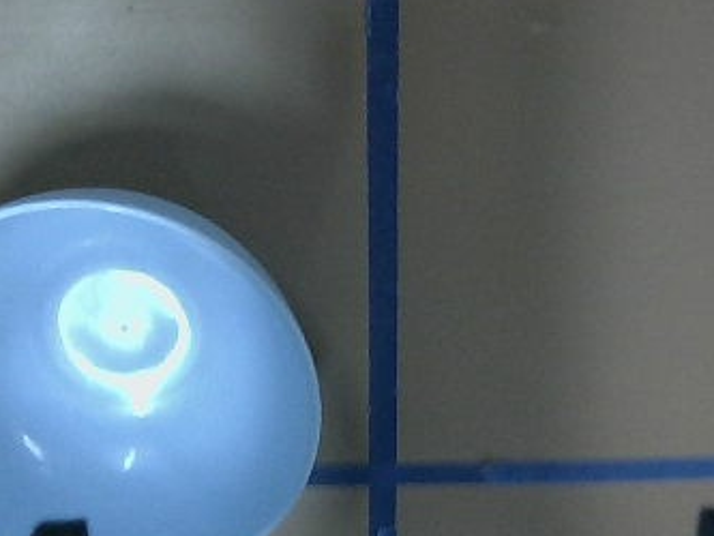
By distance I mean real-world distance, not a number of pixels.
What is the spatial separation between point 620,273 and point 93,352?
18.1 centimetres

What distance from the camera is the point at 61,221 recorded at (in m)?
0.314

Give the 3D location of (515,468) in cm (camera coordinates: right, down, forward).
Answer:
(5.8, 7.3, 38.1)

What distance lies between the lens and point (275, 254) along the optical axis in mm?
336

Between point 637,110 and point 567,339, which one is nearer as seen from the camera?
point 637,110

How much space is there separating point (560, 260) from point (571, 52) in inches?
2.84

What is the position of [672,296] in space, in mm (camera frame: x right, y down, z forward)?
(108, 10, 351)

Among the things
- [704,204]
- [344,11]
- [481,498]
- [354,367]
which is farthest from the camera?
[481,498]

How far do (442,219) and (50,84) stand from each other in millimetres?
134

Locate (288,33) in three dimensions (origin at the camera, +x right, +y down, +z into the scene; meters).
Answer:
(-0.021, -0.072, 0.305)

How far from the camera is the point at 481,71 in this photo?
1.022ft

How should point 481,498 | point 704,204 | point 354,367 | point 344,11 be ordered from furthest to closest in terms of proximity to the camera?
point 481,498
point 354,367
point 704,204
point 344,11

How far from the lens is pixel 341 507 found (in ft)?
1.270

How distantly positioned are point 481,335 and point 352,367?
46mm

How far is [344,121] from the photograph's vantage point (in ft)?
1.044

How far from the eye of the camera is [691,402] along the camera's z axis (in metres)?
0.370

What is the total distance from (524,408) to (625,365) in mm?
39

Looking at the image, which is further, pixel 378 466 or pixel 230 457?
pixel 378 466

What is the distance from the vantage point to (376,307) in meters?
0.348

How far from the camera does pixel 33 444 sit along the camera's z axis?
34.3 centimetres

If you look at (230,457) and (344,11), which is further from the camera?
(230,457)

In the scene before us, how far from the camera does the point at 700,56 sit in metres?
0.312

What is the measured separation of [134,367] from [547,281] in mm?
144
